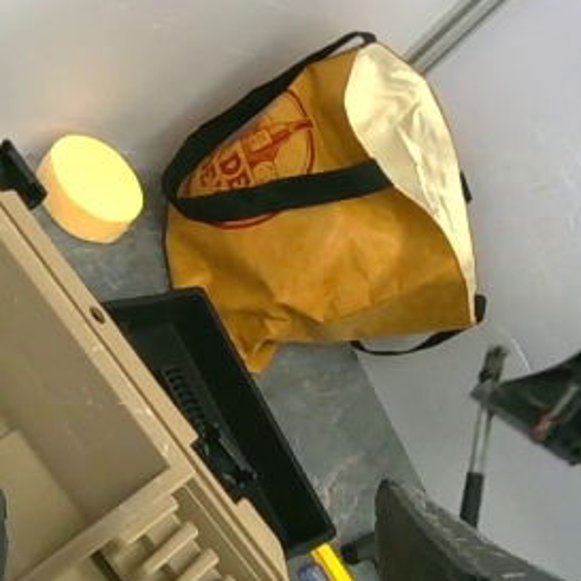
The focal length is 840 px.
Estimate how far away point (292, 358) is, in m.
0.968
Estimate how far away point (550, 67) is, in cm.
89.5
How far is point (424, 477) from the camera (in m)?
1.022
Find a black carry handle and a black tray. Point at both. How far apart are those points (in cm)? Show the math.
Black carry handle: pixel (330, 186), depth ≈ 80.1 cm
Black tray: pixel (175, 333), depth ≈ 85.0 cm
Difference across the image ≈ 20.4 cm
Depth difference = 85.0 - 80.1 = 4.9 cm
Total distance = √(difference across the image² + depth difference²) = √(20.4² + 4.9²) = 21.0 cm
